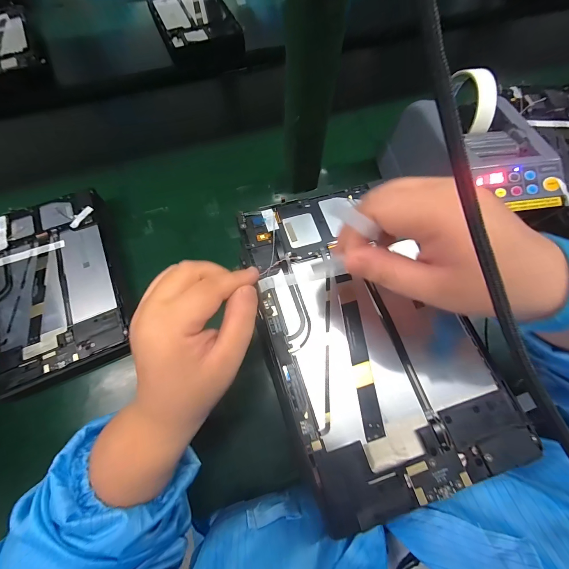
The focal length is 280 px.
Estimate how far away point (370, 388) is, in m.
0.210
